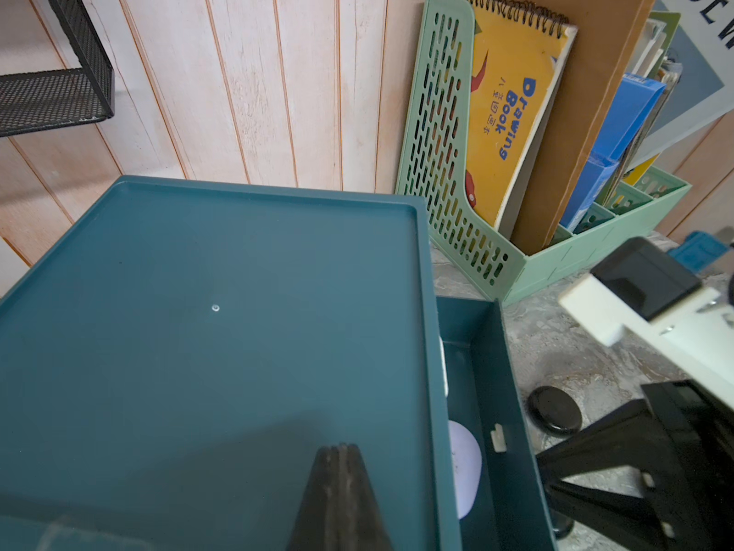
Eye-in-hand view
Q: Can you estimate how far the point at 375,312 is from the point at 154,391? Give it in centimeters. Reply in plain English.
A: Somewhere around 9.3 centimetres.
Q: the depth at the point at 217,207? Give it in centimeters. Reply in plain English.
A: Its depth is about 18.0 centimetres.
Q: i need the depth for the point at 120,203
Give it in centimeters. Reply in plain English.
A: Maybe 17.6 centimetres.
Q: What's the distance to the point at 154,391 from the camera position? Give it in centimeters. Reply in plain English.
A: About 11.1 centimetres.
